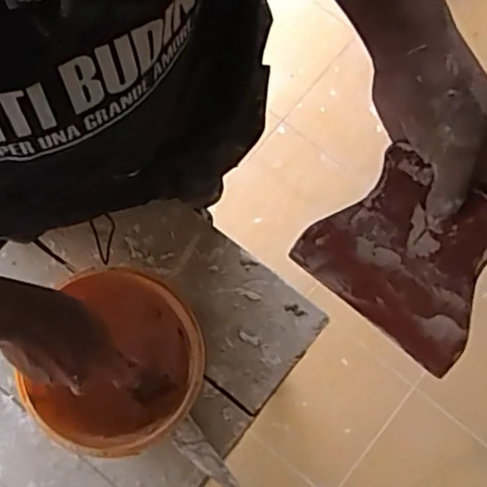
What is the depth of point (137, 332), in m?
0.573
